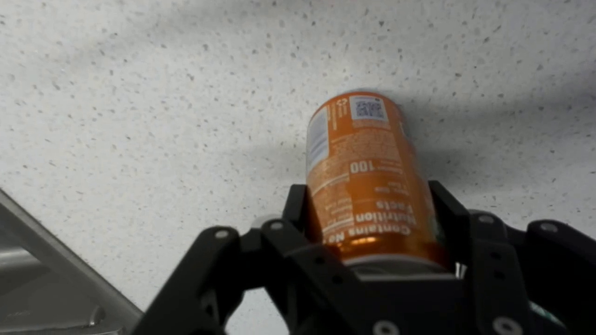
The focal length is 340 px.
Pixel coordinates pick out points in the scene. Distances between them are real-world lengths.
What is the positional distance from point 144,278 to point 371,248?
11.21 inches

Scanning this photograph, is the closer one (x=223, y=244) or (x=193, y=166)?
(x=223, y=244)

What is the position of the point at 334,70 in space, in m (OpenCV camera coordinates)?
(0.017, -0.049, 0.179)

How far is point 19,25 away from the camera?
0.567 ft

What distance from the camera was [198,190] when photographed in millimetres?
244

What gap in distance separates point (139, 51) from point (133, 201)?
0.402 ft

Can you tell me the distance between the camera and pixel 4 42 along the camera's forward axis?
0.179 meters

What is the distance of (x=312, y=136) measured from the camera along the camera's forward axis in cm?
17.7

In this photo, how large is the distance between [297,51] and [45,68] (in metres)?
0.140

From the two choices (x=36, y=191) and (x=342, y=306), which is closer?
(x=342, y=306)

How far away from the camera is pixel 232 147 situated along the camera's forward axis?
0.710ft

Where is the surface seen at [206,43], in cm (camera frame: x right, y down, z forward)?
(-4.8, -6.1, 17.3)

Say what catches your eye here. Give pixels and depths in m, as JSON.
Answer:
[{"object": "orange soda can", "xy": [363, 154], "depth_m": 0.146}]

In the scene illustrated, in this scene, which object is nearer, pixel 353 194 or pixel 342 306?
pixel 342 306

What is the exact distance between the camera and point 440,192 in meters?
0.149

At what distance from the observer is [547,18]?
0.156 m

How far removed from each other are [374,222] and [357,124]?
0.054 meters

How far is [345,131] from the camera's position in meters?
0.159
